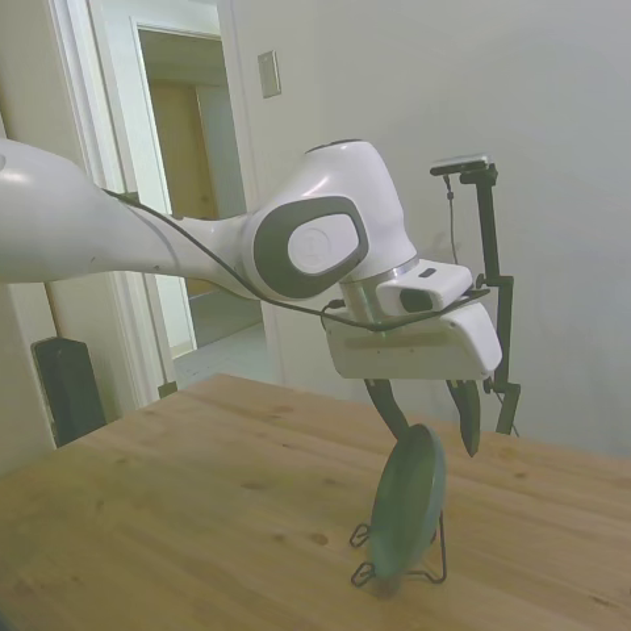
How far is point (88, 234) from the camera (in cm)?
40.2
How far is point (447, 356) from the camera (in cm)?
50.1
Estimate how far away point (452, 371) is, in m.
0.50
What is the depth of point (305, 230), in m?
0.44
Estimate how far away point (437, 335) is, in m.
0.50
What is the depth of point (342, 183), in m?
0.47
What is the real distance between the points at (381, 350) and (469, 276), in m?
0.12
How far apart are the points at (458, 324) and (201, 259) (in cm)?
26.2
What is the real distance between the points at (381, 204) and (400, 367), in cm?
17.4
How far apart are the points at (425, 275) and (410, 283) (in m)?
0.02
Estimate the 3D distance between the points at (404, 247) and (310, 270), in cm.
11.1
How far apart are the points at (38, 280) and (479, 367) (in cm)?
38.5
